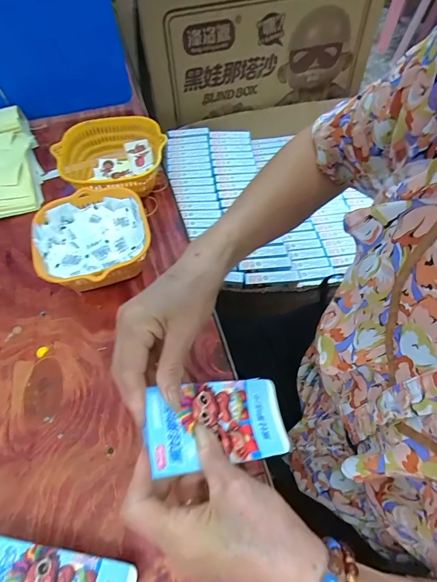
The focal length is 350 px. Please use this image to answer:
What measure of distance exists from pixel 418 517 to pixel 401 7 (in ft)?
7.595

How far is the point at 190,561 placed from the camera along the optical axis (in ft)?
0.669

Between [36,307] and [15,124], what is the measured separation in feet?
1.123

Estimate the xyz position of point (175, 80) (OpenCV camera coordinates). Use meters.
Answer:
(-0.090, -0.439, 0.725)

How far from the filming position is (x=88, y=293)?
0.443m

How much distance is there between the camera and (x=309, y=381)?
413mm

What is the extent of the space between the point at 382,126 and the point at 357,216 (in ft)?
0.350

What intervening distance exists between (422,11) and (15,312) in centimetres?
220.4

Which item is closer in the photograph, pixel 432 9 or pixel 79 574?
pixel 79 574

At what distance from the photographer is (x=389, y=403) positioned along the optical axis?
0.793 ft

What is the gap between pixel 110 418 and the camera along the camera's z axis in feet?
1.212

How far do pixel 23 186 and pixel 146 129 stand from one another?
0.205 meters

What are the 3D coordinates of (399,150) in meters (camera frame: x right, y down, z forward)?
(0.137, -0.106, 0.262)

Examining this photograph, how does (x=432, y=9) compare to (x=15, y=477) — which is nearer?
(x=15, y=477)

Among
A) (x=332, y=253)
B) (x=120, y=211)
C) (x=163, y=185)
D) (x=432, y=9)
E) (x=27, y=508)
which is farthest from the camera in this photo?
(x=432, y=9)

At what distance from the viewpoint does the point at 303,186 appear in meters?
0.350

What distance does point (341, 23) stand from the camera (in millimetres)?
758

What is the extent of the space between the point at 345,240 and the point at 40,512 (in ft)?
2.115

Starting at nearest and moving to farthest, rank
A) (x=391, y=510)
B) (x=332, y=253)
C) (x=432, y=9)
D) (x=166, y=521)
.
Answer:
(x=166, y=521) → (x=391, y=510) → (x=332, y=253) → (x=432, y=9)

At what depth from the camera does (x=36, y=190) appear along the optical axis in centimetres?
53.0

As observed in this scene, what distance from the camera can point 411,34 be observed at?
172.5 cm

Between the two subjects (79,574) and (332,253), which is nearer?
(79,574)

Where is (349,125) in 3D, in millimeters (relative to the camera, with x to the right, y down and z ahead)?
(117, -148, 311)
